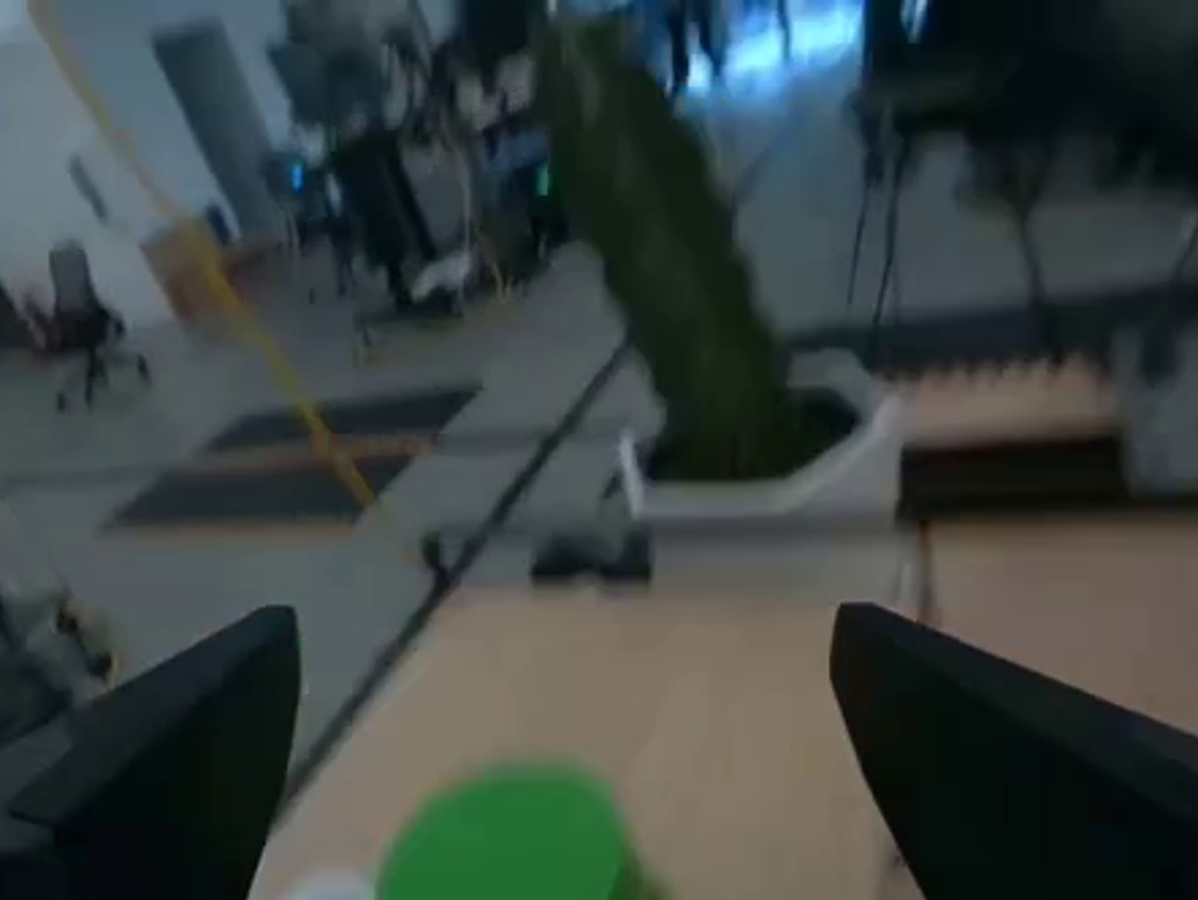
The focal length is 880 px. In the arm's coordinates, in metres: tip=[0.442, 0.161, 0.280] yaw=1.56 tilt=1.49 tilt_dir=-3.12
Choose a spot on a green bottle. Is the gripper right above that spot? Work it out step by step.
Green bottle: pixel (510, 868)
Where the gripper would land: below the image
Gap right in the image ≈ -0.023 m
Gap up in the image ≈ 0.011 m
Image right, in the arm's axes = (cos(yaw), sin(yaw)) = (cos(1.56), sin(1.56)) = (0.011, 1.000)
Image up, in the arm's axes = (-sin(yaw), cos(yaw)) = (-1.000, 0.011)
Move = gap right × image right + gap up × image up = -0.023 × (0.011, 1.000) + 0.011 × (-1.000, 0.011) = (-0.011, -0.023) m
Target = tip + move = (0.442, 0.161) + (-0.011, -0.023) = (0.431, 0.138) m
Length of the move = √((-0.011)² + (-0.023)²) = 0.025 m
Lined up (within 0.02 m)? 0.025 ≥ 0.02, so no
